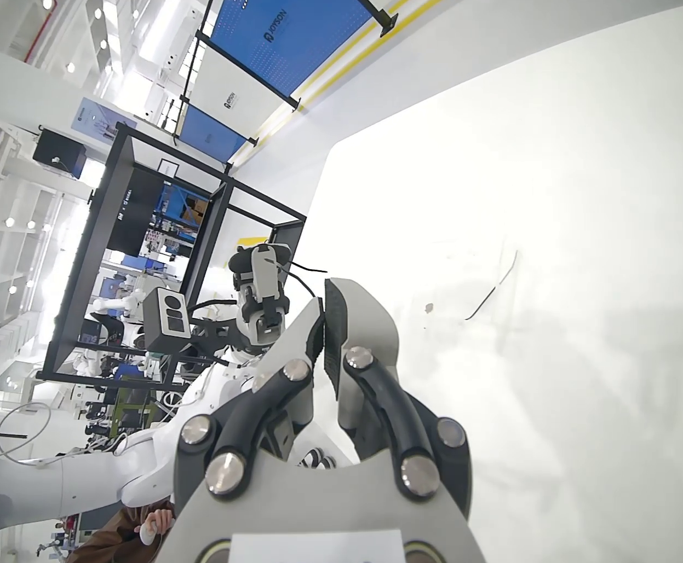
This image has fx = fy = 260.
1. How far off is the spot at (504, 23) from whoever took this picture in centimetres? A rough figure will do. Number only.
109
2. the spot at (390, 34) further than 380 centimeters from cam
no
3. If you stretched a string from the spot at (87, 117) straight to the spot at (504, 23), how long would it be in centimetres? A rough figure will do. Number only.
362
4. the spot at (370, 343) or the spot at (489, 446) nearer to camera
spot at (370, 343)
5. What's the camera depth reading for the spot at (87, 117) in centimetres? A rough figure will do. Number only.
239
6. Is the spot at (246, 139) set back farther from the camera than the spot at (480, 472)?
yes
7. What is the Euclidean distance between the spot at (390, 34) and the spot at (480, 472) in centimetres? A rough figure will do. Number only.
256
